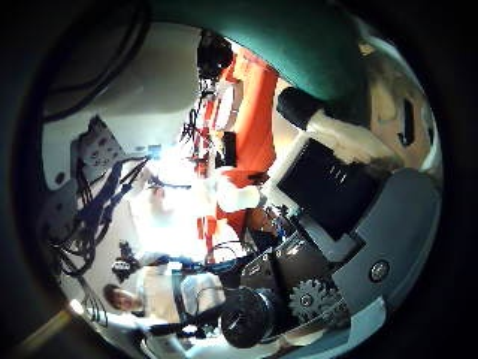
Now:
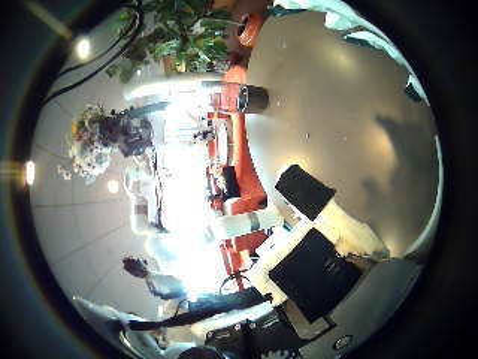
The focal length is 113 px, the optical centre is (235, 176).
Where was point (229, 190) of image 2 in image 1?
[227, 157]
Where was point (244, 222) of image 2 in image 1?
[254, 196]
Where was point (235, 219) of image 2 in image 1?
[246, 191]
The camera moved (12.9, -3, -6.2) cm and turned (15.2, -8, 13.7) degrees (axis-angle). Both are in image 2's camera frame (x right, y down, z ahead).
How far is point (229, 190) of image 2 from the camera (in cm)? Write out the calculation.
In image 1: (227, 157)
Lens distortion: small
Corrected for the turn = (227, 157) rotated by (-15.2, 8, -13.7) degrees = (242, 187)
Parallax in x = 242 - 229 = 13 px
Pixels from centre = 242 - 235 = 7 px
Depth = (focal length * move right - pixels from centre * move ahead) / parallax = (113 * 12.9 - 7 * (-6.2)) / 13 = (1457.7 - (-43.4)) / 13 = 1501.1 / 13 = 115.5 cm
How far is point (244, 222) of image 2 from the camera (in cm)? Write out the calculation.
In image 1: (254, 196)
Lens distortion: small
Corrected for the turn = (254, 196) rotated by (-15.2, 8, -13.7) degrees = (282, 222)
Parallax in x = 282 - 244 = 38 px
Pixels from centre = 282 - 235 = 47 px
Depth = (focal length * move right - pixels from centre * move ahead) / parallax = (113 * 12.9 - 47 * (-6.2)) / 38 = (1457.7 - (-291.4)) / 38 = 1749.1 / 38 = 46.0 cm
